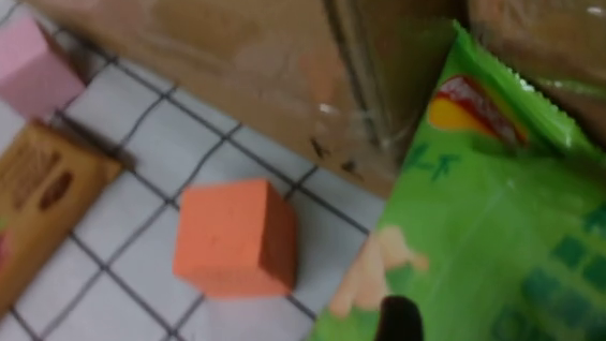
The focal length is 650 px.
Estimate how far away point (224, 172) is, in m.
0.30
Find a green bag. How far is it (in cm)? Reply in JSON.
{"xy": [514, 252], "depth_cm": 16.7}
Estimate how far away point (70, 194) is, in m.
0.30
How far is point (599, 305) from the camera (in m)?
0.16
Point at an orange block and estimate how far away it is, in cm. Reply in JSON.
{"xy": [235, 239], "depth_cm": 24.2}
